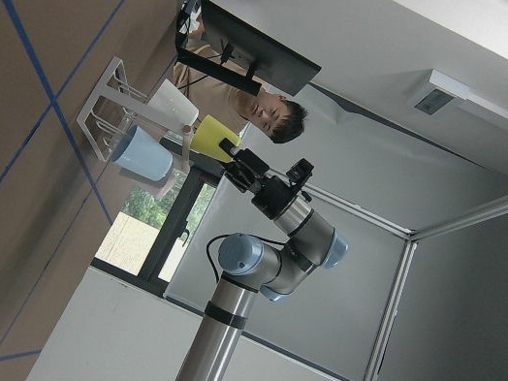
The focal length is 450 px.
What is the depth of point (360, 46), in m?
2.610
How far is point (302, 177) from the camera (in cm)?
93.1
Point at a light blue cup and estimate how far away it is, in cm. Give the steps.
Position in the image: (140, 153)
Edge pixels: (134, 172), (155, 140)
Size in pixels = sqrt((155 - 134)^2 + (172 - 140)^2) = 38 px
Actual size ≈ 6.4 cm
Distance = focal length * actual size / size in pixels = 450 * 6.4 / 38 = 75.8 cm
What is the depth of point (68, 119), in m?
0.703
